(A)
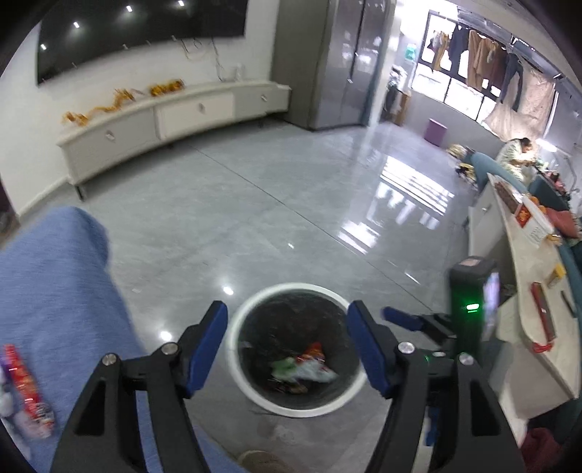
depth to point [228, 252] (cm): 78.7
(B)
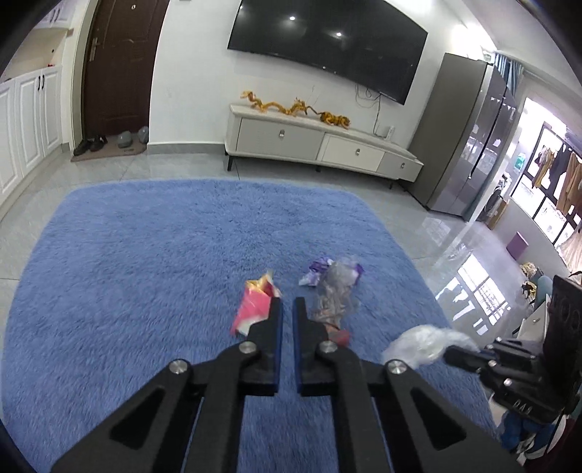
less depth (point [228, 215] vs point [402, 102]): point [228, 215]
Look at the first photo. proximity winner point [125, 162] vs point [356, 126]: point [125, 162]
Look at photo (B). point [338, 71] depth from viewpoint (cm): 126.0
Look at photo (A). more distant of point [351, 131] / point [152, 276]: point [351, 131]
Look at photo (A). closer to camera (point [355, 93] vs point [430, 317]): point [430, 317]
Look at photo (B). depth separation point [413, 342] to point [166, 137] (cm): 119.5
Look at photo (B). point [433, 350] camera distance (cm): 14.1
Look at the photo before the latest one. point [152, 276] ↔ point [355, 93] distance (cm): 232.1
